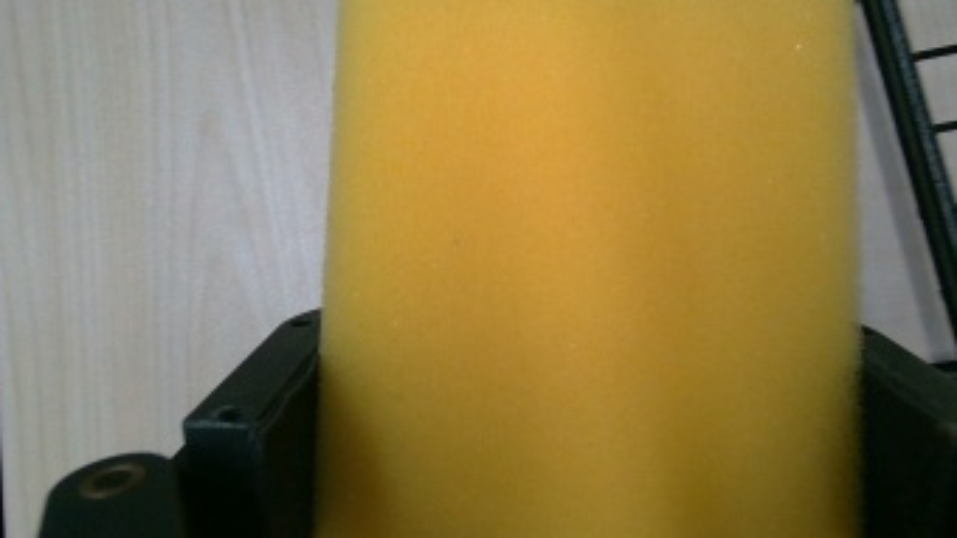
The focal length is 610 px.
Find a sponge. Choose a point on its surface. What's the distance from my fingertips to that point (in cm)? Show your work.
Where the fingertips would meet: pixel (556, 331), depth ~ 11.2 cm
Sponge: pixel (589, 297), depth ~ 6.4 cm
Ahead = object depth - fingertip depth = 6.4 - 11.2 = -4.8 cm
Right of the fingertips ~ 0.0 cm
Down from the fingertips ~ -0.6 cm
Distance = sqrt(ahead**2 + right**2 + down**2) = sqrt((-4.8)**2 + 0.0**2 + (-0.6)**2) = 4.8 cm
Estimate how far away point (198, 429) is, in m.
0.061
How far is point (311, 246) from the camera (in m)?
0.175
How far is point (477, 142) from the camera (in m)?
0.066
